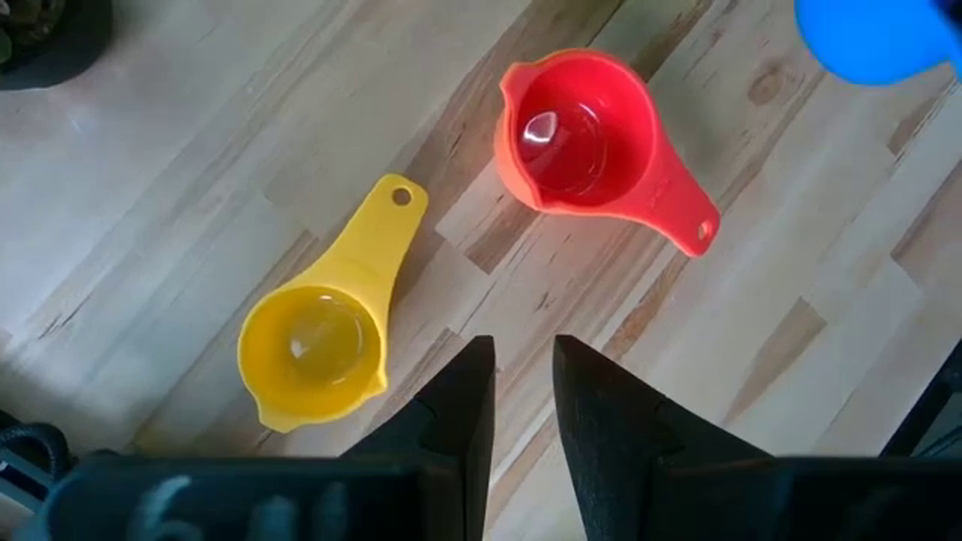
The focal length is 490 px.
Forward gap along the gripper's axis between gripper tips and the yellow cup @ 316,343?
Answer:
6.0 in
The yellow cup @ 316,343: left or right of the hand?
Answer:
Left
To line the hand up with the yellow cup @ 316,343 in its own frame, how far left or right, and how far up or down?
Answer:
4.2 in left; 3.0 in down
